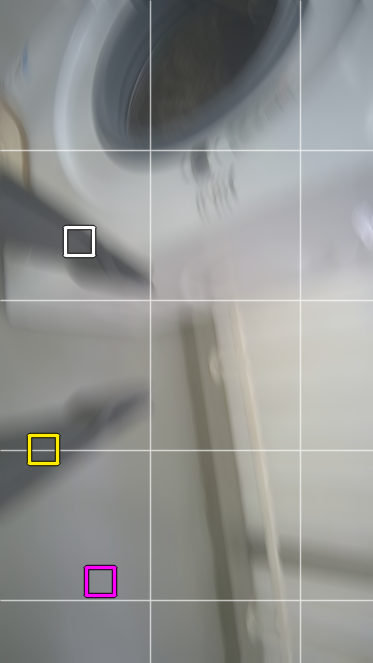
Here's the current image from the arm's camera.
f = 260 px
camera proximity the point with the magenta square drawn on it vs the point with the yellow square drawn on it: point with the yellow square drawn on it
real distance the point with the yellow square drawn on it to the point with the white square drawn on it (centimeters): 5.7
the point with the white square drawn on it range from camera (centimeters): 7.3
